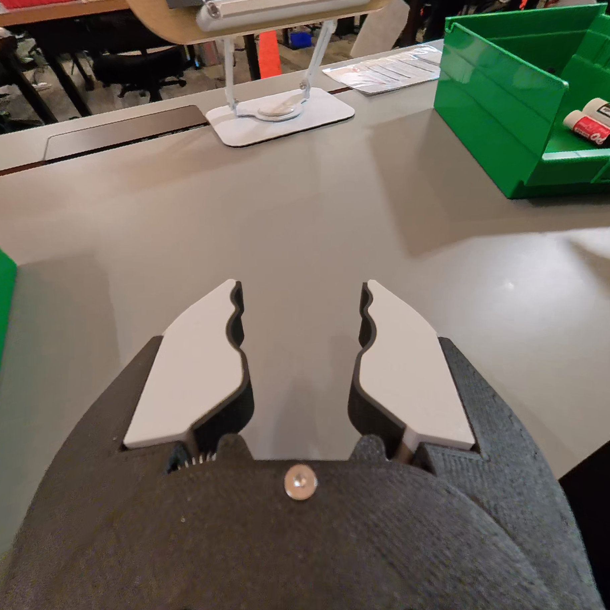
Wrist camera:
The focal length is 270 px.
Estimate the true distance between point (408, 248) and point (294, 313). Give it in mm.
about 128 mm
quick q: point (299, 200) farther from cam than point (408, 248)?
yes
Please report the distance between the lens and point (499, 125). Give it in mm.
about 281 mm
